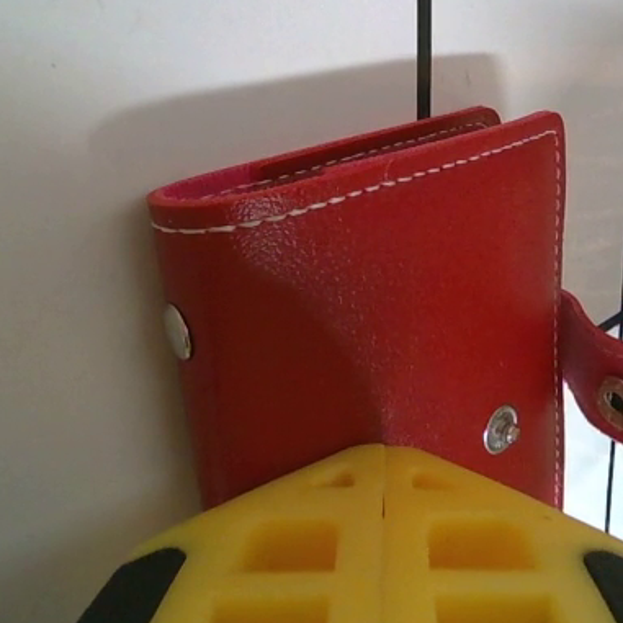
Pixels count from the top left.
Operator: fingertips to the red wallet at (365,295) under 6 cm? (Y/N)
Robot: Y
